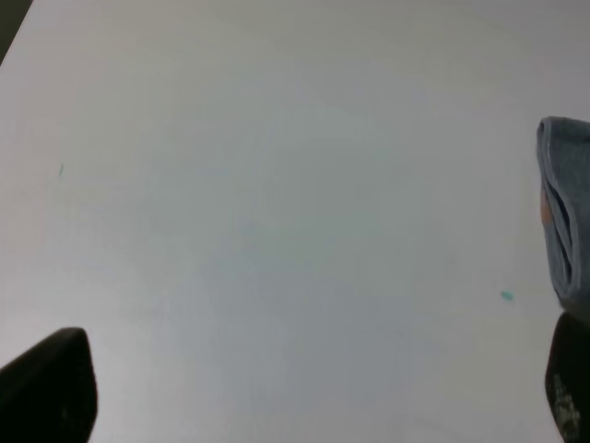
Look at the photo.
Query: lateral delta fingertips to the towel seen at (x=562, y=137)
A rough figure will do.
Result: right: 8 inches
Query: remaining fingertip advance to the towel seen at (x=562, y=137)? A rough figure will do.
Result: 13 inches
